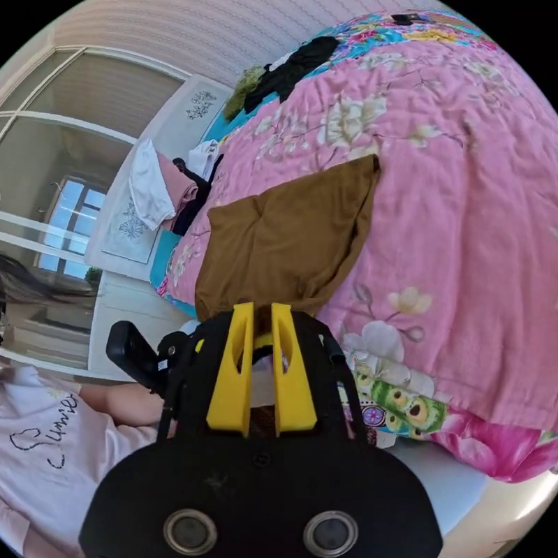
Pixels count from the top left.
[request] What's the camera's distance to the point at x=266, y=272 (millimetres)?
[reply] 342
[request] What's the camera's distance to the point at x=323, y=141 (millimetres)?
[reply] 360
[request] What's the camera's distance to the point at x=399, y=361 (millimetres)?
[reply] 167
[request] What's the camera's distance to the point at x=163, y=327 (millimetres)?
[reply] 1414
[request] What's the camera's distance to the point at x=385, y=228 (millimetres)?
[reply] 212
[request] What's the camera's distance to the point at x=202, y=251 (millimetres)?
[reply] 598
